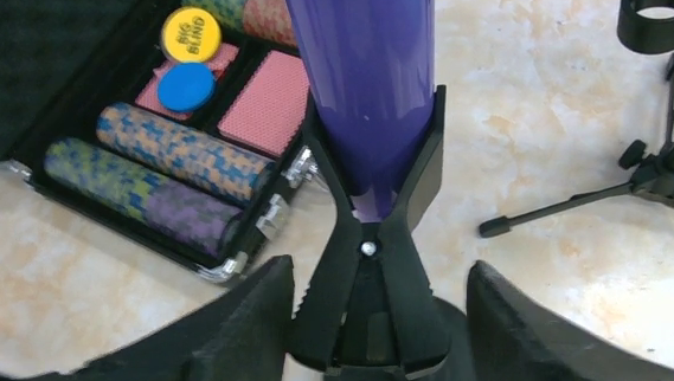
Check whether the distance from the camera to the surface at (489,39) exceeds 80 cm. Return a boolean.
False
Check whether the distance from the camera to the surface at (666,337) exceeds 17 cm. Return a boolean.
True
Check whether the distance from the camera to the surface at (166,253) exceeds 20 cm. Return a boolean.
True
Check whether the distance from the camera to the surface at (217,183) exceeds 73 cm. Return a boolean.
False
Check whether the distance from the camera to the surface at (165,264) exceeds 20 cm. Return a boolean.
True
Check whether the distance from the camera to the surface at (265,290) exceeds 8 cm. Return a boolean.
True
